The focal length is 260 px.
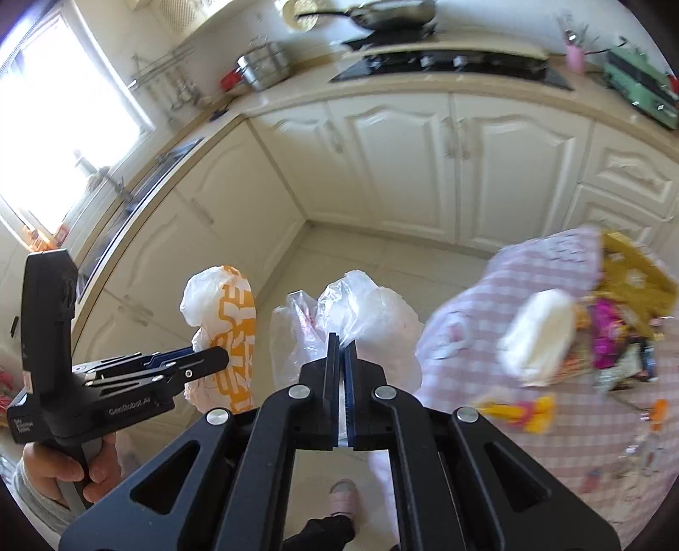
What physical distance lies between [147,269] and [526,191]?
1.274m

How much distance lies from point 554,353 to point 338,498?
3.068 feet

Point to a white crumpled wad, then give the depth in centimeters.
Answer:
(543,335), 18.9 centimeters

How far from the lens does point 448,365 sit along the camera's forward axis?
0.252 m

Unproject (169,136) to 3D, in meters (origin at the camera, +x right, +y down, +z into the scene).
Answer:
(-0.939, -0.772, 1.070)

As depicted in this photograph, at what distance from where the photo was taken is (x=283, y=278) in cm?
136.9

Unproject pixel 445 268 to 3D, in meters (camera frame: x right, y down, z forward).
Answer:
(0.466, -0.032, 1.083)

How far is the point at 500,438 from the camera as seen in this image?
0.168ft

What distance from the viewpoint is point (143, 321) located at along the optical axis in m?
0.735

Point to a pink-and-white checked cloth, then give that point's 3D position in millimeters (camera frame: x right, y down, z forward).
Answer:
(531, 263), at (249, -16, 272)

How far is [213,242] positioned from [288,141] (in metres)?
0.506

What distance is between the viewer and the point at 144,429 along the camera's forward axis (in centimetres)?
76.4

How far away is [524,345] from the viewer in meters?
0.196

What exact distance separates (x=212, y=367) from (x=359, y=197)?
1.016 metres

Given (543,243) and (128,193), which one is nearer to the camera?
(543,243)

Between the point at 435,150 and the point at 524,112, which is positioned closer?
the point at 524,112

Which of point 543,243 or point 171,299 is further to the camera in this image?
point 171,299

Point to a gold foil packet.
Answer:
(632, 280)

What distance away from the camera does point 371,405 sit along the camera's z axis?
0.248ft

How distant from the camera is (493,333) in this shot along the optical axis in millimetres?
250
